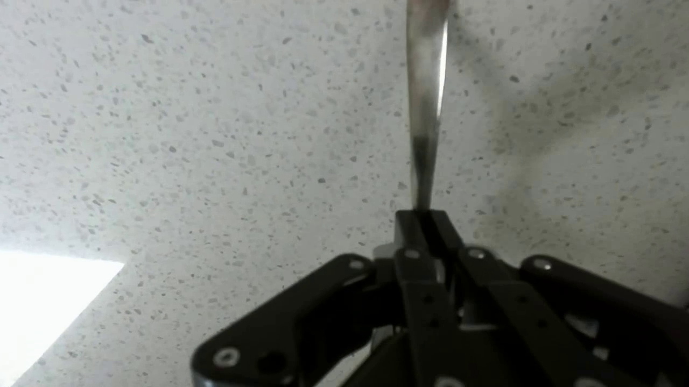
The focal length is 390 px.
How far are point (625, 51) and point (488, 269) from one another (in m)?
0.121

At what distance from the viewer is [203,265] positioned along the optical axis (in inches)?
8.78

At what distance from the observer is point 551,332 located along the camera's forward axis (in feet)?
0.277

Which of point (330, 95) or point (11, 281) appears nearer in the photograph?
point (330, 95)

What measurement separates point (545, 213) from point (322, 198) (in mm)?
113

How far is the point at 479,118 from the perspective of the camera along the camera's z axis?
180 mm

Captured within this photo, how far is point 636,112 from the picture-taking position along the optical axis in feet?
0.579

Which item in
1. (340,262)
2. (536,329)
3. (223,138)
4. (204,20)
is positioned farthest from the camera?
(223,138)

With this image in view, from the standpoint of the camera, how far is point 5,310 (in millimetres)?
244

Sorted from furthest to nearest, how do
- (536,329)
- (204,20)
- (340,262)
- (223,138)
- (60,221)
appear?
1. (60,221)
2. (223,138)
3. (204,20)
4. (340,262)
5. (536,329)

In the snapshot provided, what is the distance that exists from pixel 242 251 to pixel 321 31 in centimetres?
12.2

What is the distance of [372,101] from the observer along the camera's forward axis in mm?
179

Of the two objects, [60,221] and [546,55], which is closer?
[546,55]

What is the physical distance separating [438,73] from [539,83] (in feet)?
0.164

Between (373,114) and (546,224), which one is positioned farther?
(546,224)

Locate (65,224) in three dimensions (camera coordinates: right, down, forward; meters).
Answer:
(-0.153, 0.016, 0.215)

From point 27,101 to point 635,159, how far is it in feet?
0.942

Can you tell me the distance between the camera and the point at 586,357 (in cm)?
7.5

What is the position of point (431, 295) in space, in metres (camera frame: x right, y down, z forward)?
(0.021, 0.025, 0.098)

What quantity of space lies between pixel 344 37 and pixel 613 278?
0.192 metres

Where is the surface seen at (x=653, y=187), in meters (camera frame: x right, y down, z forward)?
(0.149, -0.004, 0.192)

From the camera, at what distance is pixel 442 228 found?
0.489ft

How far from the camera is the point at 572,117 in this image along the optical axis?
0.586 ft
